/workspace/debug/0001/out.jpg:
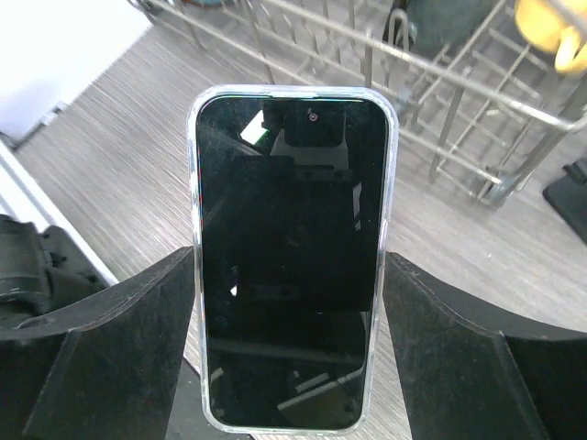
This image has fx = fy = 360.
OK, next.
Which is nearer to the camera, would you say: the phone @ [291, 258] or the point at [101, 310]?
The point at [101, 310].
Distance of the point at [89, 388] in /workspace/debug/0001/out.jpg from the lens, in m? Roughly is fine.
Roughly 0.07 meters.
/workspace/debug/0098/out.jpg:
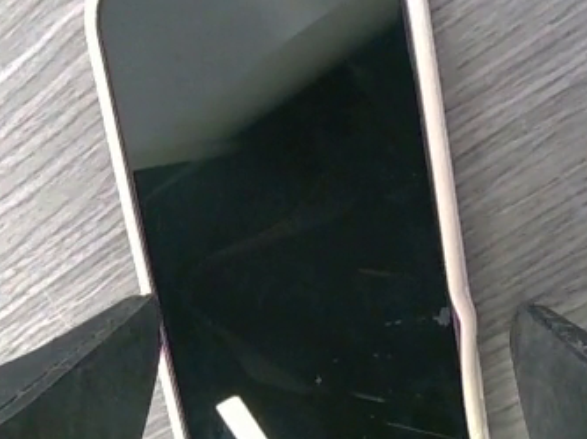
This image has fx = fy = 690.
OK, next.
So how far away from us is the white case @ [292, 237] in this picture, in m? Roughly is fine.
Roughly 0.15 meters.
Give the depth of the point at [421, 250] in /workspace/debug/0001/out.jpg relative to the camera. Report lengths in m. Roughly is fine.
Roughly 0.32 meters.
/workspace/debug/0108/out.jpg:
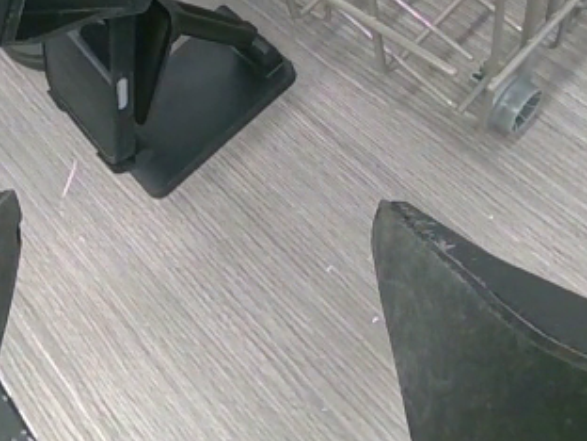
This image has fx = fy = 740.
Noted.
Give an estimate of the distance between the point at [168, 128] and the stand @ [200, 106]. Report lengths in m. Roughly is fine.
Roughly 0.02 meters.
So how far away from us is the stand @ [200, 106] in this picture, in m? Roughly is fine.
Roughly 0.43 meters.
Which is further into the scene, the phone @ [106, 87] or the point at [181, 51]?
The point at [181, 51].
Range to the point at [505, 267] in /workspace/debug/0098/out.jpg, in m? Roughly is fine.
Roughly 0.15 meters.
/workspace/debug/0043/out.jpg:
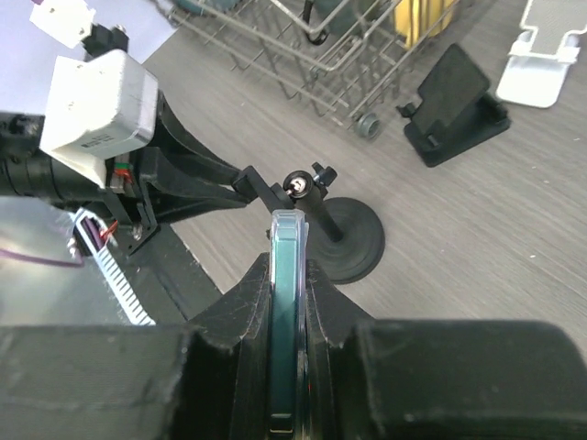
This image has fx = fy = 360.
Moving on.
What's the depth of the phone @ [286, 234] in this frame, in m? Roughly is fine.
Roughly 0.12 meters.
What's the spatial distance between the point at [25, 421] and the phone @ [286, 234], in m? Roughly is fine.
Roughly 0.09 meters.
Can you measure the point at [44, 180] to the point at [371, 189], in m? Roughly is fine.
Roughly 0.35 meters.
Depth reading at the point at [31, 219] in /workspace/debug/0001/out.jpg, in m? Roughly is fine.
Roughly 0.42 meters.
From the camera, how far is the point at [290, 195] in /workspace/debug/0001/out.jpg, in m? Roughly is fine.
Roughly 0.13 meters.
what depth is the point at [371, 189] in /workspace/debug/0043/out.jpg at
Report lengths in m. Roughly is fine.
Roughly 0.47 meters.
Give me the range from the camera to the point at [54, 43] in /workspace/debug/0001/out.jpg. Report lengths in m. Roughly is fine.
Roughly 0.46 meters.
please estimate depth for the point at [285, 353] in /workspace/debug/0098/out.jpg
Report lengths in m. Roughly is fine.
Roughly 0.16 meters.
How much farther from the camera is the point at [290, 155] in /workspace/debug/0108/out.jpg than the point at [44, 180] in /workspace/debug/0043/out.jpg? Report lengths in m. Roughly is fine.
0.19 meters.
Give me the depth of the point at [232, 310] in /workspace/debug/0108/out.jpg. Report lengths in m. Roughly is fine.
Roughly 0.39 meters.
